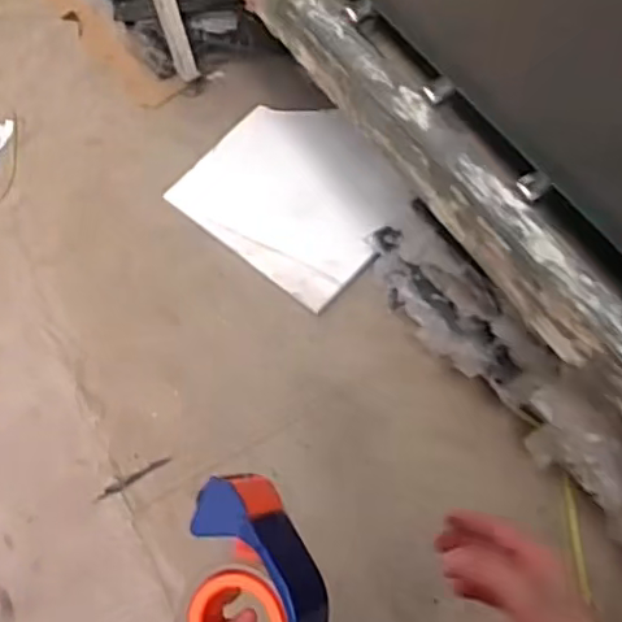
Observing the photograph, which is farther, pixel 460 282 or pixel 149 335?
pixel 149 335

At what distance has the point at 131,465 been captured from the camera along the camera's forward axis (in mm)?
1630

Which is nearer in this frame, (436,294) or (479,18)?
(479,18)

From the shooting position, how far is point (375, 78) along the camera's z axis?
1029mm

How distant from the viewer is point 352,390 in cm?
169.5

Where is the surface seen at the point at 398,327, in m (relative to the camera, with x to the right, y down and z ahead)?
(0.203, 0.043, 1.744)

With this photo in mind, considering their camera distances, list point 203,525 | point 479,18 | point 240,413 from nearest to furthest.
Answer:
1. point 203,525
2. point 479,18
3. point 240,413

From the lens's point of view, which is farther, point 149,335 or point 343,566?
point 149,335

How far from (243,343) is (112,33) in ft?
4.091

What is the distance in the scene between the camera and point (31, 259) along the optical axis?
78.29 inches

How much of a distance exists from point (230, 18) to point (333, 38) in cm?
114.4

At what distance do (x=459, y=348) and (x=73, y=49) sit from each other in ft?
5.451

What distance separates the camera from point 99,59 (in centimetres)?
232.3

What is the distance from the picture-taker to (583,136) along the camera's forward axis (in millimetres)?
936

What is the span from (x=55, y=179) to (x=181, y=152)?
382mm

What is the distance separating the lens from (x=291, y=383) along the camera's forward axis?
174.0cm

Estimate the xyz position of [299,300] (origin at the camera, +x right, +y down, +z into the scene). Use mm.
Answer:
(-30, -22, 1760)

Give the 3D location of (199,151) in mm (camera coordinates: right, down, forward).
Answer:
(-319, -448, 2087)

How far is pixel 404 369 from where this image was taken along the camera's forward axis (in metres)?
1.665

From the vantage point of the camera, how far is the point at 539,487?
1.460m

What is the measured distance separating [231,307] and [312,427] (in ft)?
1.268

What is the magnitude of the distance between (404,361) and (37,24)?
5.680 ft

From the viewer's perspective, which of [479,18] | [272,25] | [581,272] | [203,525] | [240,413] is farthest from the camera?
[240,413]
